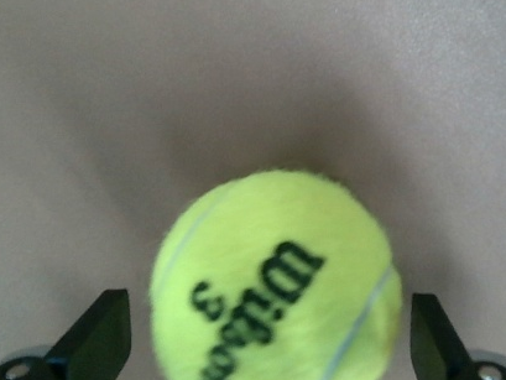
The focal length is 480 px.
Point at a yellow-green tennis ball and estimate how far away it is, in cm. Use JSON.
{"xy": [276, 290], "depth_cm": 11.5}
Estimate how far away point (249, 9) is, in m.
0.155
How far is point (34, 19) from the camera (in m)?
0.161
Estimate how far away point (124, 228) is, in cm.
17.0
